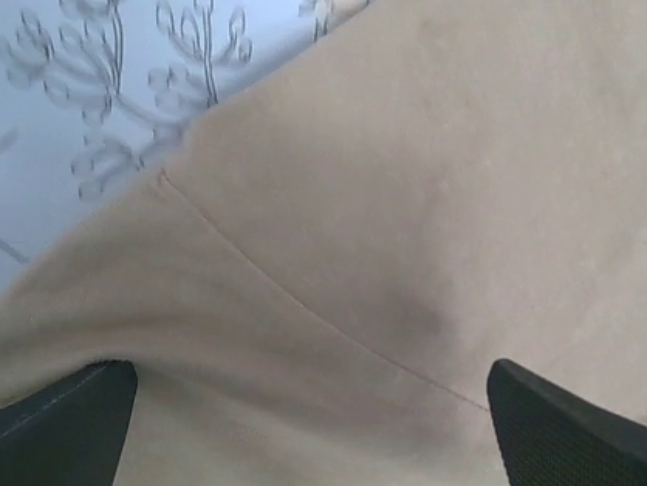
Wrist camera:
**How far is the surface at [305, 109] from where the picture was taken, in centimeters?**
roughly 14.3 cm

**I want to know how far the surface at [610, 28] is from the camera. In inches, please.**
roughly 6.3 in

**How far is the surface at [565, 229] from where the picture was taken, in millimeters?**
roughly 167 mm

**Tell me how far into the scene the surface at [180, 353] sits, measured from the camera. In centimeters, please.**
roughly 14.5 cm

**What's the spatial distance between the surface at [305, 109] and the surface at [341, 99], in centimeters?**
roughly 0.9 cm

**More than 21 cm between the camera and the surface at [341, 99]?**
no

